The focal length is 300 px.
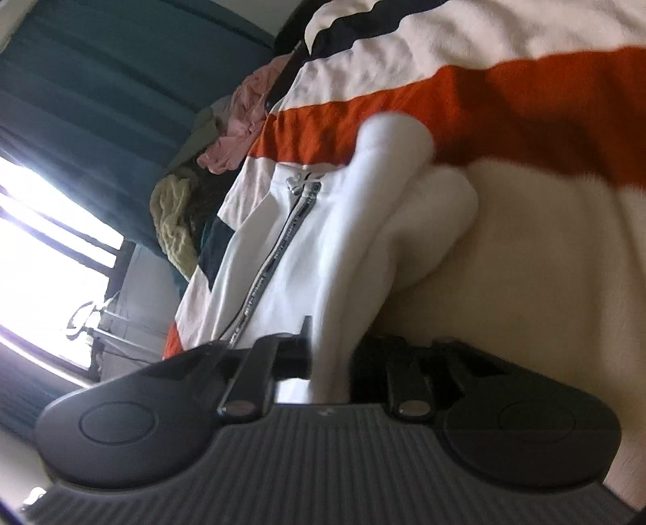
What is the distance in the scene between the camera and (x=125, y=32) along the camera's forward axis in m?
1.056

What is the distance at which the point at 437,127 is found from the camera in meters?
0.164

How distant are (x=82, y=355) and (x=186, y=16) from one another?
218.7 cm

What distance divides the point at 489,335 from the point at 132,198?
1587 mm

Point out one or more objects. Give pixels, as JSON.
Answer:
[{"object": "black-and-white side tape", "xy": [283, 246]}, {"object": "window", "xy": [45, 259]}]

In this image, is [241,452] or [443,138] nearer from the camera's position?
[241,452]

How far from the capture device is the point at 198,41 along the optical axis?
4.212 ft

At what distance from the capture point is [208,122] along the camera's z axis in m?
1.155

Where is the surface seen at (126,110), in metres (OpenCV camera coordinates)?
(-1.061, -0.735, 1.177)

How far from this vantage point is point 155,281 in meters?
1.446

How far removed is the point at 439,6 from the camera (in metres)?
0.204

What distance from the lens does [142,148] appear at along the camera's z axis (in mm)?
1252

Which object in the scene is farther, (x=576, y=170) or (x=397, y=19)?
(x=397, y=19)

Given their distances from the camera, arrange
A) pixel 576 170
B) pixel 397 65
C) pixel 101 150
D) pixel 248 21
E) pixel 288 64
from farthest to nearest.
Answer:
1. pixel 248 21
2. pixel 101 150
3. pixel 288 64
4. pixel 397 65
5. pixel 576 170

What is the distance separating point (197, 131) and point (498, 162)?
1361 mm

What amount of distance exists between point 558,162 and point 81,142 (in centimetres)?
177.4

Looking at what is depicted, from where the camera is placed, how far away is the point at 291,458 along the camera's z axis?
43 millimetres

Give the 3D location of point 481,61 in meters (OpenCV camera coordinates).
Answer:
(0.099, -0.125, 0.151)
